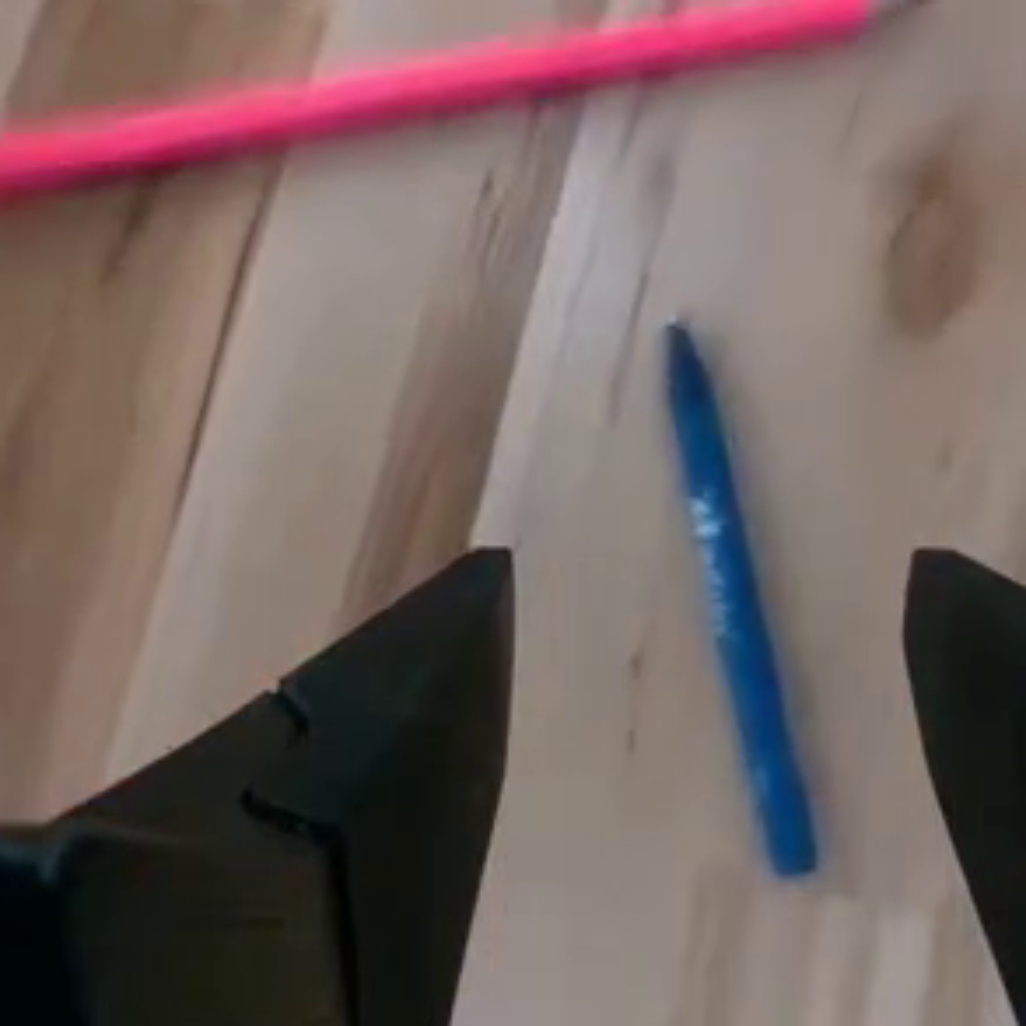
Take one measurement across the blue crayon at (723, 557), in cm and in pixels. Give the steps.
Real size ≈ 8.8 cm
Opposite edges: (672, 327), (795, 874)
Size in the image = sqrt((795 - 672)^2 + (874 - 327)^2) = 561 px
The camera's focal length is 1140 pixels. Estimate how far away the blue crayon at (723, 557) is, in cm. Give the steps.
Distance from the camera = focal length * real size / size in the image = 1140 * 8.8 / 561 = 17.9 cm
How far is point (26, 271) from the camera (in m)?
0.175
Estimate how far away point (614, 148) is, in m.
0.192
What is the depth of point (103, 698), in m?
0.168
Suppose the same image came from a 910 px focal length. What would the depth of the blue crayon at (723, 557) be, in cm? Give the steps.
Distance from the camera = focal length * real size / size in the image = 910 * 8.8 / 561 = 14.3 cm
